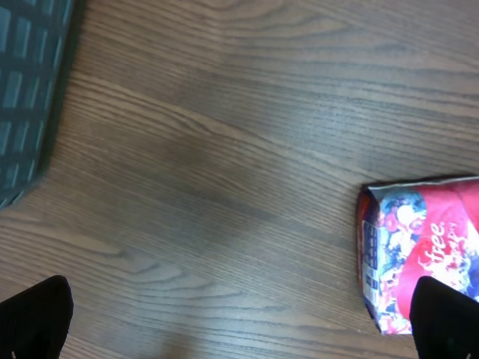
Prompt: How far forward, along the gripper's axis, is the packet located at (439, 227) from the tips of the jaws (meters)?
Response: About 0.150 meters

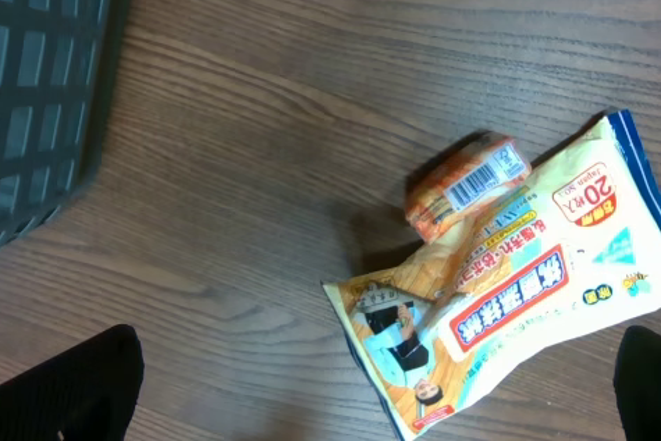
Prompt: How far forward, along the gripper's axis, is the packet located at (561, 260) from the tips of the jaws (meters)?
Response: About 0.164 meters

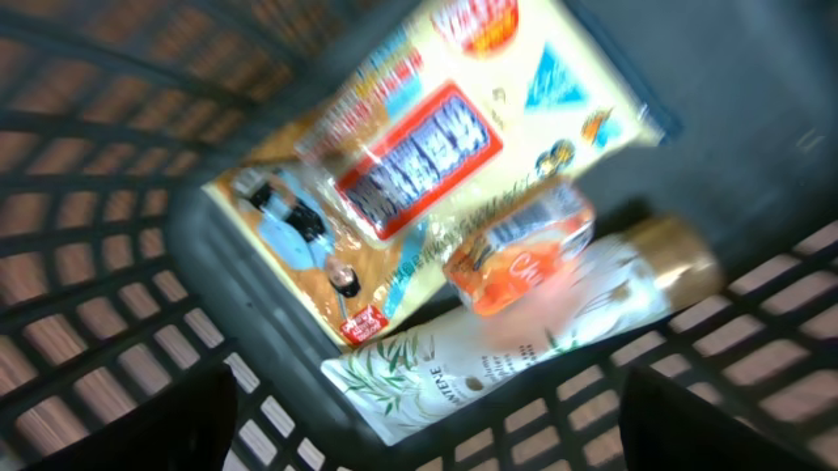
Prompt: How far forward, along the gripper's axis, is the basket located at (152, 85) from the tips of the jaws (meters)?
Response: About 0.108 meters

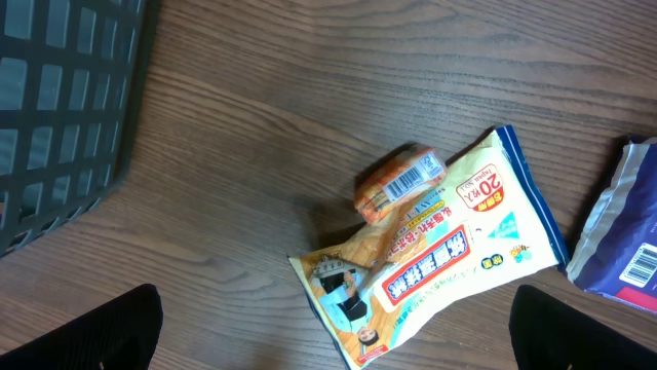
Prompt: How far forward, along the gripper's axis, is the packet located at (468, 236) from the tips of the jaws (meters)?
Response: About 0.164 meters

